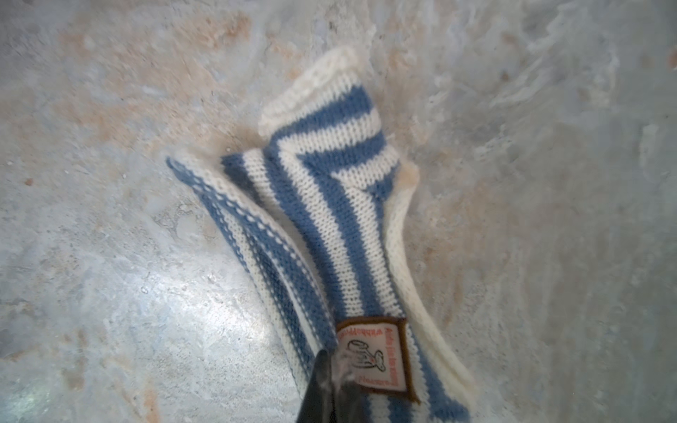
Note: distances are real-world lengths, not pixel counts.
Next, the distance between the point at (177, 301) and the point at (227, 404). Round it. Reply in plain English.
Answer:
About 0.06 m, straight-line.
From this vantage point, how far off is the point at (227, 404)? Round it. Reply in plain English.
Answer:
0.12 m from the camera.
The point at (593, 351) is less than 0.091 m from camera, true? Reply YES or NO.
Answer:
NO
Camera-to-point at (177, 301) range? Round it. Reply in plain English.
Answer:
0.12 m, roughly.
